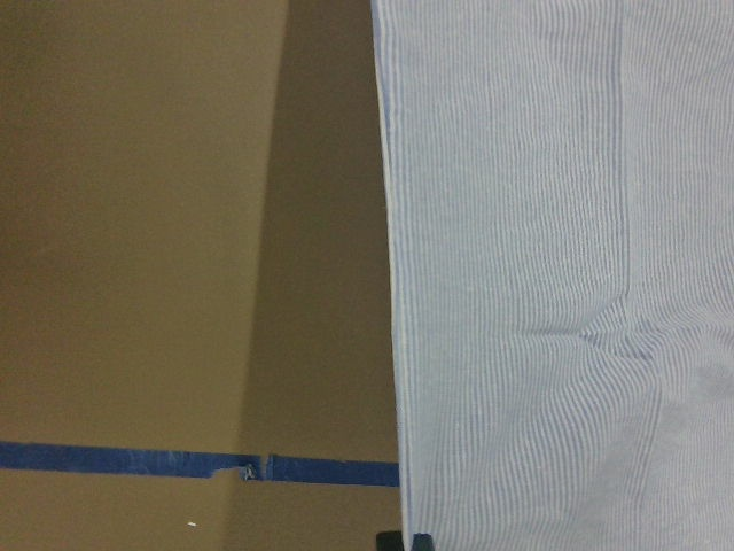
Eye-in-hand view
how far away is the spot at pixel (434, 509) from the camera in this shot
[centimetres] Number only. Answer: 19.7
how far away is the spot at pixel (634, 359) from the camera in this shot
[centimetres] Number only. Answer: 23.6
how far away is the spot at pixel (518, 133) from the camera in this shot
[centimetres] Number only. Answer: 23.6
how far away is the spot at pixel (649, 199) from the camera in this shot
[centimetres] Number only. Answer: 25.1
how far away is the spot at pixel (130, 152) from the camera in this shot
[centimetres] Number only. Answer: 20.7
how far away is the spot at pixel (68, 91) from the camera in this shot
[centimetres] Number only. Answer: 20.3
